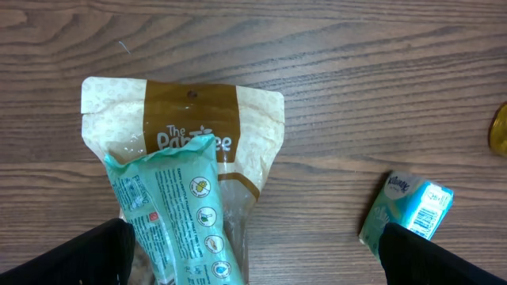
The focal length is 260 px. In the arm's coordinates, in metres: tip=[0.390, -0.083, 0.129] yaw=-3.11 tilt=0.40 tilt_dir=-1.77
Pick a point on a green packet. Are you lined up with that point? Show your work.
Green packet: pixel (164, 184)
Going straight down, the gripper lands at: (240, 177)
Gap right in the image ≈ -0.048 m
Gap up in the image ≈ 0.004 m
Image right, in the arm's axes = (cos(yaw), sin(yaw)) = (cos(-3.11), sin(-3.11)) = (-1.000, -0.032)
Image up, in the arm's axes = (-sin(yaw), cos(yaw)) = (0.032, -1.000)
Move = gap right · image right + gap up · image up = -0.048 · (-1.000, -0.032) + 0.004 · (0.032, -1.000) = (0.048, -0.002) m
Goal = tip + move = (0.390, -0.083) + (0.048, -0.002) = (0.438, -0.085) m
Length of the move = √(0.048² + (-0.002)²) = 0.048 m
Lined up (within 0.02 m)? 0.048 ≥ 0.02, so no
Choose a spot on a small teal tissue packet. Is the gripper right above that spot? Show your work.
Small teal tissue packet: pixel (413, 204)
Going straight down, the gripper lands at: (240, 177)
Gap right in the image ≈ 0.131 m
Gap up in the image ≈ -0.018 m
Image right, in the arm's axes = (cos(yaw), sin(yaw)) = (cos(-3.11), sin(-3.11)) = (-1.000, -0.032)
Image up, in the arm's axes = (-sin(yaw), cos(yaw)) = (0.032, -1.000)
Move = gap right · image right + gap up · image up = 0.131 · (-1.000, -0.032) + (-0.018) · (0.032, -1.000) = (-0.132, 0.014) m
Goal = tip + move = (0.390, -0.083) + (-0.132, 0.014) = (0.258, -0.069) m
Length of the move = √((-0.132)² + 0.014²) = 0.133 m
Lined up (within 0.02 m)? 0.133 ≥ 0.02, so no
